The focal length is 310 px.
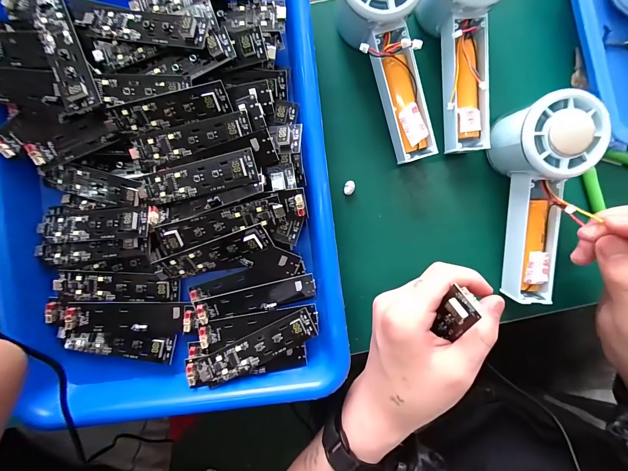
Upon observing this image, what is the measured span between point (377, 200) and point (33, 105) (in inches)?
10.49

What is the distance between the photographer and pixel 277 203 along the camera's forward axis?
0.750 ft

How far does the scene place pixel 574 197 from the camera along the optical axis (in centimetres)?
26.0

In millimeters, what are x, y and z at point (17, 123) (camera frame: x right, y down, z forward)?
(-220, -83, 240)

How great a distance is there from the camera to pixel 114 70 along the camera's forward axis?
234mm

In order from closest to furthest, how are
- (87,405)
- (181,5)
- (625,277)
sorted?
(625,277)
(181,5)
(87,405)

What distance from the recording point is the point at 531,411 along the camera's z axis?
0.303 meters

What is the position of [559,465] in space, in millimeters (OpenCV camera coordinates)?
(222, 207, 280)

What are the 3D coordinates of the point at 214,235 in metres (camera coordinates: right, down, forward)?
(-0.073, 0.000, 0.235)

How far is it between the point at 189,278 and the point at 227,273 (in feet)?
0.097

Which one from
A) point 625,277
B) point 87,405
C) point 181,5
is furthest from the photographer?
point 87,405

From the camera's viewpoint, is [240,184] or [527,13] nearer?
[240,184]

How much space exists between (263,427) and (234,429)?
11.5 cm

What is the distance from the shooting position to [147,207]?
0.795 ft

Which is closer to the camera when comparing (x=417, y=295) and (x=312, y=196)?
(x=417, y=295)

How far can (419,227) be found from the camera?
266 millimetres

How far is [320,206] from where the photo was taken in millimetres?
232

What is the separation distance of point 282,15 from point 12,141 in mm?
219

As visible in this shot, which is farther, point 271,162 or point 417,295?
point 271,162

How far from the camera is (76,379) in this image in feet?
0.886

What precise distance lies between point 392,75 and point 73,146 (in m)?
0.246

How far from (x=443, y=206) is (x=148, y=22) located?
265mm

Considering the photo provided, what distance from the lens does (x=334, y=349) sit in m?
0.240
